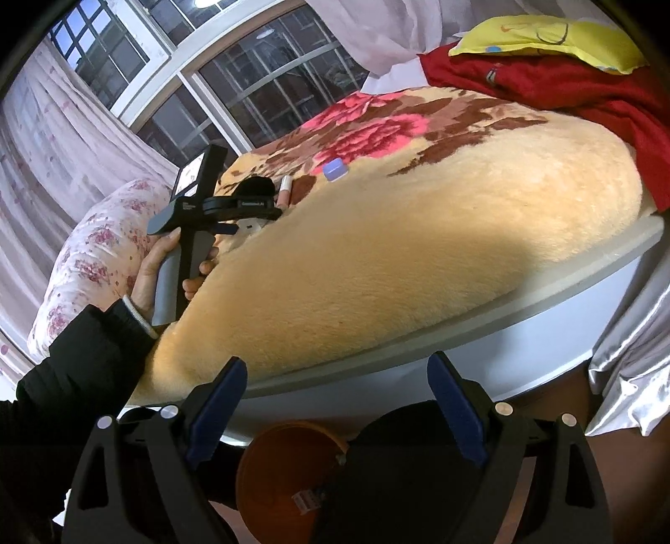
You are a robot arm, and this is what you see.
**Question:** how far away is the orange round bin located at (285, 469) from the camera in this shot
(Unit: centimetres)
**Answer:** 42.7 centimetres.

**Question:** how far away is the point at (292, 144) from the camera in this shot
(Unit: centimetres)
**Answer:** 56.8 centimetres.

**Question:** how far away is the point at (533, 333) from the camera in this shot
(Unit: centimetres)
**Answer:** 18.3 centimetres.

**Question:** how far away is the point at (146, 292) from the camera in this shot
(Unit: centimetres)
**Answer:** 22.5 centimetres.

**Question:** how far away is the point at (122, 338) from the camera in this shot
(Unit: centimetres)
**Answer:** 20.5 centimetres.

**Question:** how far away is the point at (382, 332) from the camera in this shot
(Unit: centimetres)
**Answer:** 14.6 centimetres.

